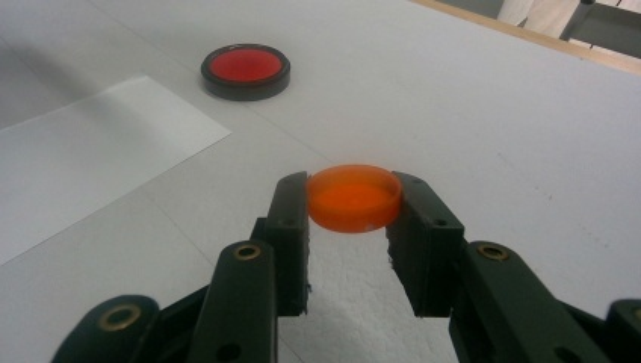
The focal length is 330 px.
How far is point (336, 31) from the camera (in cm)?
33.8
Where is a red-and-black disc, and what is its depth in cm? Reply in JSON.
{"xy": [245, 68], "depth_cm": 25.2}
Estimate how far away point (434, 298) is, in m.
0.075
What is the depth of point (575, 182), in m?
0.202
